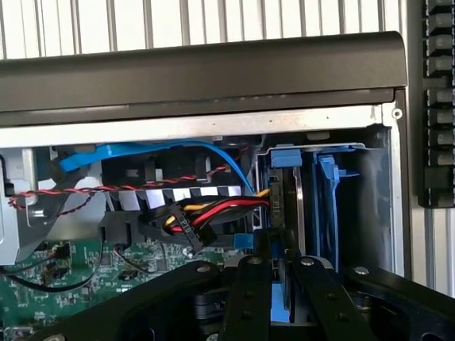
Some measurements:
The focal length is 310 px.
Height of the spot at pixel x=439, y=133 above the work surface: 4.0 cm
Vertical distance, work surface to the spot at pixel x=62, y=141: 17.3 cm
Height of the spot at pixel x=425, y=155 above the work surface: 2.5 cm
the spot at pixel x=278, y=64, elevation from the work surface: 17.7 cm
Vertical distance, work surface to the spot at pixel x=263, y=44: 17.3 cm
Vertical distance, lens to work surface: 33.2 cm
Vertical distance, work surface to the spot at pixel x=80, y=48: 0.0 cm
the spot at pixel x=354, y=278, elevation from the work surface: 23.3 cm
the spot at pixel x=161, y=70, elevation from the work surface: 17.6 cm
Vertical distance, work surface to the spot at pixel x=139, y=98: 17.6 cm
